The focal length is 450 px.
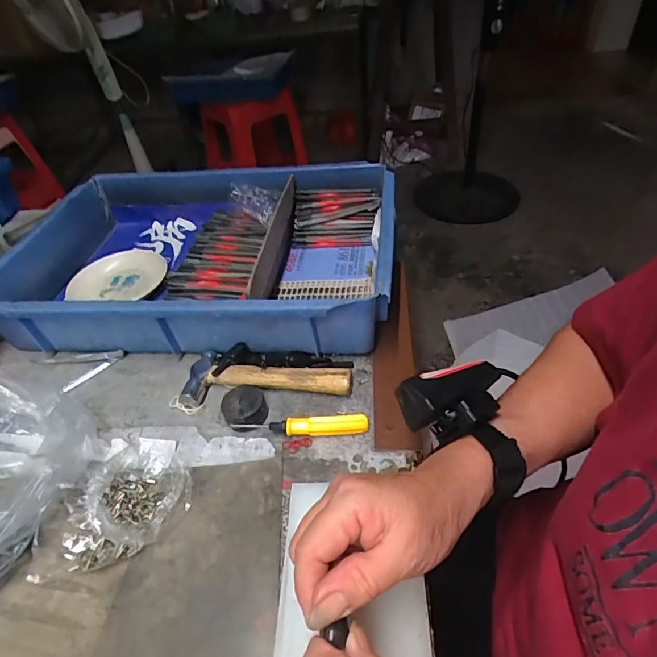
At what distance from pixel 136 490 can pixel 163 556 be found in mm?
60

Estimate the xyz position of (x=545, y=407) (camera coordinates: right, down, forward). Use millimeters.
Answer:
(151, 55, 310)

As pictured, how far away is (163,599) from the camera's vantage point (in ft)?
0.989

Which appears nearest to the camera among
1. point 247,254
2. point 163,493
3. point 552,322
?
point 163,493

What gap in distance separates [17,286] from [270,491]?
38.3cm

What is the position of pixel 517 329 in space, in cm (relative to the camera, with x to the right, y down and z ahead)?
(43.2, 0.3, 102.1)

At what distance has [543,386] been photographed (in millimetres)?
325

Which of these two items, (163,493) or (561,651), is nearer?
(561,651)

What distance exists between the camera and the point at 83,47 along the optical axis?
1.845 m

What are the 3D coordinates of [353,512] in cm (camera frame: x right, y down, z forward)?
(1.3, 9.5, 23.1)

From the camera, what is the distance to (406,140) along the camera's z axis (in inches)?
102.87

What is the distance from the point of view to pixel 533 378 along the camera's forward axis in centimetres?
33.4

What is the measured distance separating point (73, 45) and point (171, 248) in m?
1.778

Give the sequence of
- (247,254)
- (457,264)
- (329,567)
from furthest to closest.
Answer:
1. (457,264)
2. (247,254)
3. (329,567)

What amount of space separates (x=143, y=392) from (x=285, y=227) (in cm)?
27.8

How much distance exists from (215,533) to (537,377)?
267 mm

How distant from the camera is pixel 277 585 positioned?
29.7cm

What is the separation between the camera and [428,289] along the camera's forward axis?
5.171 ft

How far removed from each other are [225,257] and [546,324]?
0.766m

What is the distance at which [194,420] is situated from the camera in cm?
41.2

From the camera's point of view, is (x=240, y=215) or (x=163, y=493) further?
(x=240, y=215)

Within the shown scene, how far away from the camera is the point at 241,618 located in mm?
287

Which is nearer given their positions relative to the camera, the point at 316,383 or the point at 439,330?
the point at 316,383
